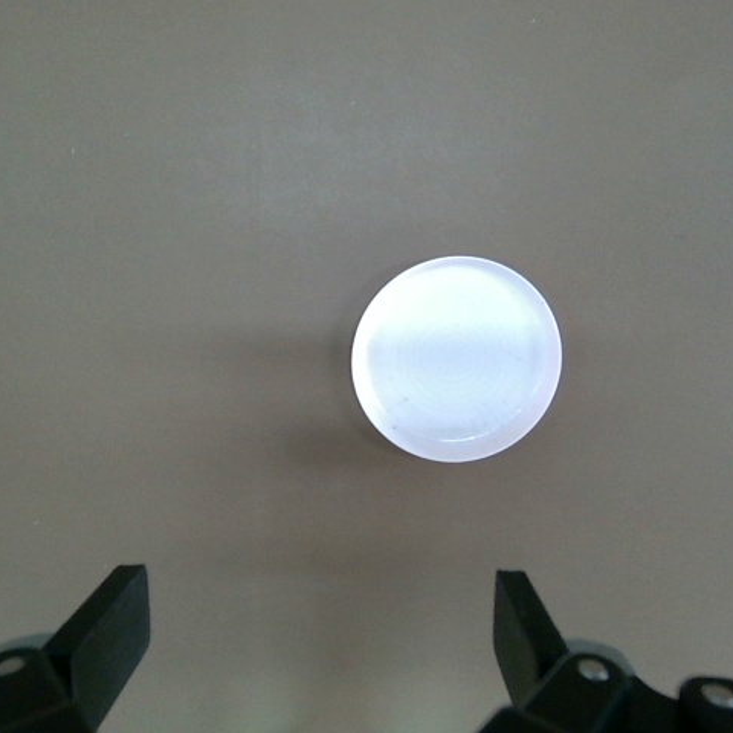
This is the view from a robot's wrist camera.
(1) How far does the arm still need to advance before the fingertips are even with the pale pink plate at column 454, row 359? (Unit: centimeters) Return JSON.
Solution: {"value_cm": 37.5}
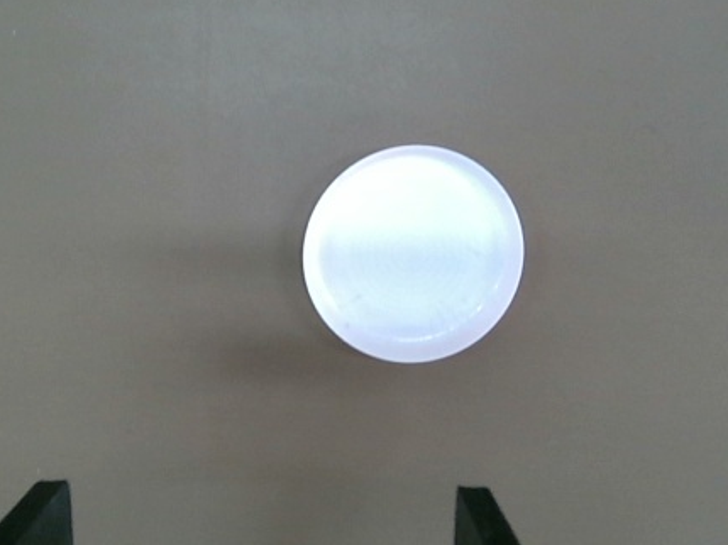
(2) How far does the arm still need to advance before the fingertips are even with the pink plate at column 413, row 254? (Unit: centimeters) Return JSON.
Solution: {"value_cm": 40.3}
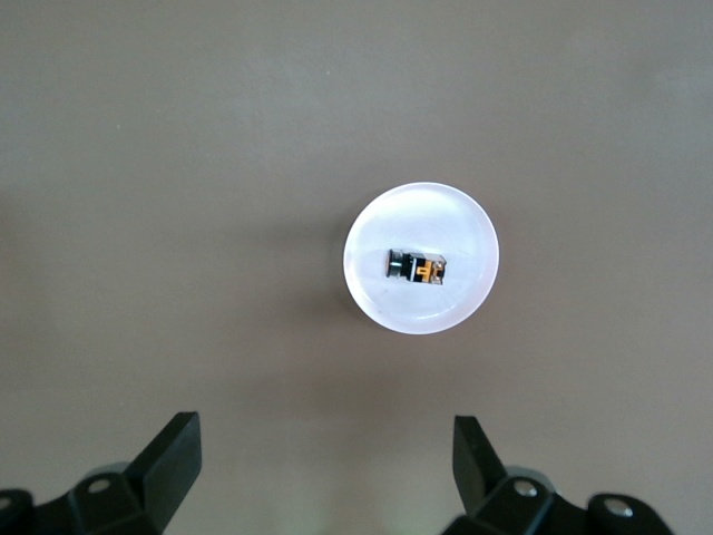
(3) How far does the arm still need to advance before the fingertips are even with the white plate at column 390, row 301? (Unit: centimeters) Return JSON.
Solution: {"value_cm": 37.3}
